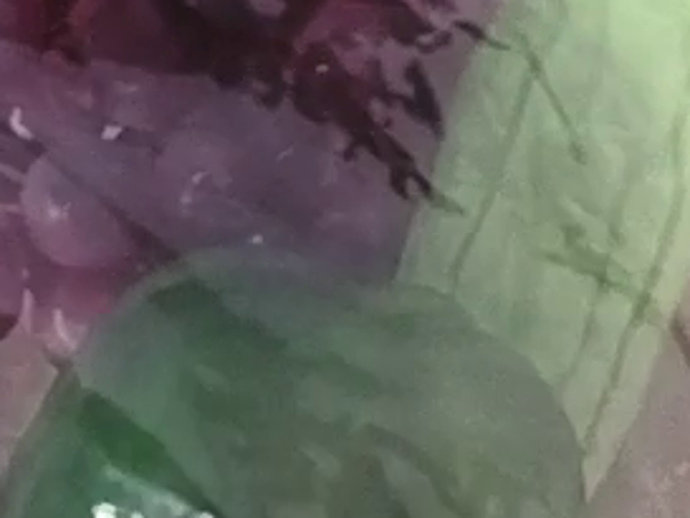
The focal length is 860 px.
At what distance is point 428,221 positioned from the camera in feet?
0.541

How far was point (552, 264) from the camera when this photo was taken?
160mm

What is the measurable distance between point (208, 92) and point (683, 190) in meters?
0.100

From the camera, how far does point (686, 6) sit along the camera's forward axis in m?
0.160

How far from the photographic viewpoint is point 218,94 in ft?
0.586

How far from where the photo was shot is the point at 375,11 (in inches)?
6.84

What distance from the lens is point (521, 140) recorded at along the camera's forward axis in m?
0.164

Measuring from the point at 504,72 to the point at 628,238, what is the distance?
0.040m

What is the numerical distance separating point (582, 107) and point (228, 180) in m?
0.073

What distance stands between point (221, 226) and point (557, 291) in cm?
6.7

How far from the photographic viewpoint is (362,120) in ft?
0.561

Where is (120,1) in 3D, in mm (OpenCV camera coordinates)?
(-51, -60, 187)

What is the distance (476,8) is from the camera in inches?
6.64

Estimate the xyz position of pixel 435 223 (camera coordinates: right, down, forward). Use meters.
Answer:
(0.017, -0.007, 0.165)

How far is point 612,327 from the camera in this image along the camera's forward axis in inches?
6.17

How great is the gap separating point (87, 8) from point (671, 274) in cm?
14.1

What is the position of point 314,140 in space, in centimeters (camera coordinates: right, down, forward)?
(-0.6, -2.4, 17.2)

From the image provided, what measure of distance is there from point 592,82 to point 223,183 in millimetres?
77
